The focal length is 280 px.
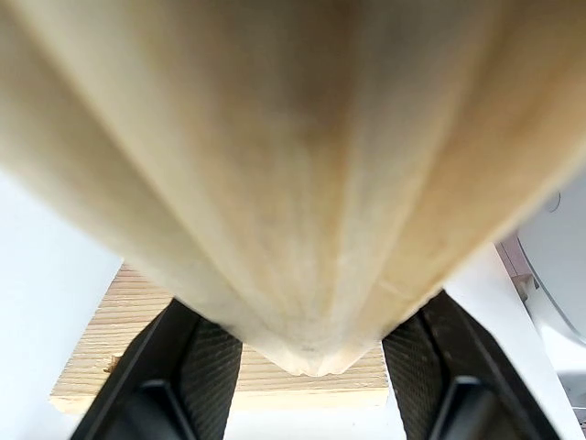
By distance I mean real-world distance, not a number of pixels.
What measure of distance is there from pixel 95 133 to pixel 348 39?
0.140ft

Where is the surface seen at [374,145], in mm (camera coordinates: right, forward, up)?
(10, 37, 12)

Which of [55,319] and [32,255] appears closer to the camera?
[55,319]

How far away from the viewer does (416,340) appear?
0.204 ft

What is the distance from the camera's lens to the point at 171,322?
6.0 centimetres

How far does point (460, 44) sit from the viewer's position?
3.3 cm

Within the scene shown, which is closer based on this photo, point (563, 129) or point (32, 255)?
point (563, 129)

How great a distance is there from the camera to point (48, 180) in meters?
0.071

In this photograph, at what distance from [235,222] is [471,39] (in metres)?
0.039

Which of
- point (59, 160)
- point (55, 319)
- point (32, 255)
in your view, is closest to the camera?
point (59, 160)

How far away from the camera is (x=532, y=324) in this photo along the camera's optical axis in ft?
0.816

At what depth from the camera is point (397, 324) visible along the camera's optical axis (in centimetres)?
6.8

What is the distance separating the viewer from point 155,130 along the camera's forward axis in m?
0.041

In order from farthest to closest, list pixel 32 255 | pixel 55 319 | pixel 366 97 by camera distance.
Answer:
1. pixel 32 255
2. pixel 55 319
3. pixel 366 97

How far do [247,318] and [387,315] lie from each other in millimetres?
32

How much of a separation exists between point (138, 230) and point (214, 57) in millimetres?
32

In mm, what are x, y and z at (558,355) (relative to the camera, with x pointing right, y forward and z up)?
(225, 243, -103)

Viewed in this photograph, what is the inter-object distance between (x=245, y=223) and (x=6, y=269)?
0.401 meters

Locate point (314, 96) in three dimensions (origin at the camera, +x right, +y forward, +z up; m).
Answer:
(0.001, 0.036, 0.018)

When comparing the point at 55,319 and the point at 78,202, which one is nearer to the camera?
the point at 78,202

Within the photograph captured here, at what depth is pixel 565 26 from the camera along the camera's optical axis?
0.036 metres

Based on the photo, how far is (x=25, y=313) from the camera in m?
0.259
